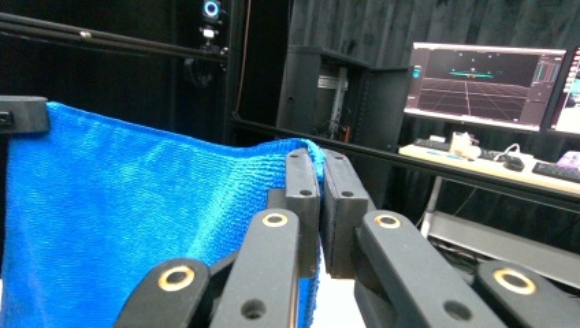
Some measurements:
Operator: Getting the monitor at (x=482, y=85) to the blue cloth at (x=84, y=231) means moving it which way on screen, right or left?
Robot: left
Operator: If the gripper picked up the monitor, would it bring it closer to the camera or farther from the camera to place it at the blue cloth at (x=84, y=231)?
Robot: closer
Operator: To get the monitor onto the blue cloth at (x=84, y=231), is the required image direction down or up?
Robot: down
Operator: Does the monitor come in narrower than 80 cm?
Robot: Yes.
